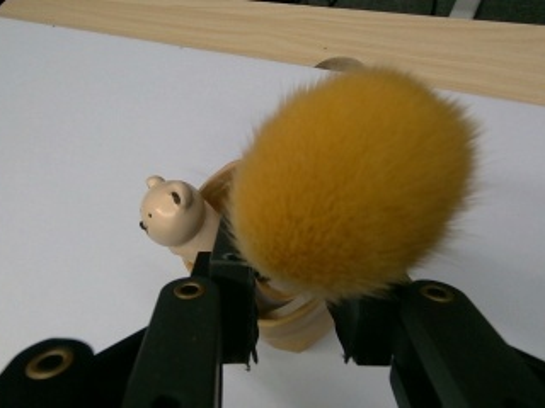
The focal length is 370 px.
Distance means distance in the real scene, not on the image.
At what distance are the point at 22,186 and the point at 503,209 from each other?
358 millimetres

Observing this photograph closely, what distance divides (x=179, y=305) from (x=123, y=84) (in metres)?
0.32

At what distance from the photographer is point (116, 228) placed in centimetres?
26.6

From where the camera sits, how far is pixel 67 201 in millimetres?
289

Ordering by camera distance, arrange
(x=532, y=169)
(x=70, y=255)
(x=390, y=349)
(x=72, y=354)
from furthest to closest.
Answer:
(x=70, y=255) → (x=532, y=169) → (x=390, y=349) → (x=72, y=354)

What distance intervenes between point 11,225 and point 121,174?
0.10m

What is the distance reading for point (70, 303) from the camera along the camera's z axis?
0.25 meters

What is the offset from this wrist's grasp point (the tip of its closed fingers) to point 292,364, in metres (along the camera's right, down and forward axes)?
(0.007, 0.079, 0.085)

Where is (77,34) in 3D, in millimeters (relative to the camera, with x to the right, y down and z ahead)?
(-215, -187, 394)

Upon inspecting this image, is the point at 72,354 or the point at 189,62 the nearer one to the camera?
the point at 72,354

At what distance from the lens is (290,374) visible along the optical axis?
0.20 metres

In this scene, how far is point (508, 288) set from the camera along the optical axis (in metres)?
0.19

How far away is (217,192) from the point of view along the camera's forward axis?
0.17 metres

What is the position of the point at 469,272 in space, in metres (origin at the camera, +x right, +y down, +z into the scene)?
(0.103, 0.036, 0.199)

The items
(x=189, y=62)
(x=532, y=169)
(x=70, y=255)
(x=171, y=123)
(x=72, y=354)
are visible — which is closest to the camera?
(x=72, y=354)

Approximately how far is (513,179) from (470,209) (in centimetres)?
3.0

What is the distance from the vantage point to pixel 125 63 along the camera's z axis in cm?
35.0

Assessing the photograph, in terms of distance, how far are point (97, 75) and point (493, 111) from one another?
1.102ft

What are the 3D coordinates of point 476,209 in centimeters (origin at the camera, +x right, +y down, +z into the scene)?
(11.3, 0.3, 21.2)

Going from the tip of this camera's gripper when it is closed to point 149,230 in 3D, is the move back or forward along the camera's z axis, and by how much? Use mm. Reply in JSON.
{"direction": "forward", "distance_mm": 29}

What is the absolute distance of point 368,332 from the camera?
78 mm

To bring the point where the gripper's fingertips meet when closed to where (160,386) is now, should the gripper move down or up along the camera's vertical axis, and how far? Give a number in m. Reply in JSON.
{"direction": "down", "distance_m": 0.019}

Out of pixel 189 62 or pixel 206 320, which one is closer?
pixel 206 320

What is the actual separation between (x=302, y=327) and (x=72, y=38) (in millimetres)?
409

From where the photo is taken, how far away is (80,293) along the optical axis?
0.816ft

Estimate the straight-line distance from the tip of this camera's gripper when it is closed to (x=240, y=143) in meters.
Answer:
0.17

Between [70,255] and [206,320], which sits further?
[70,255]
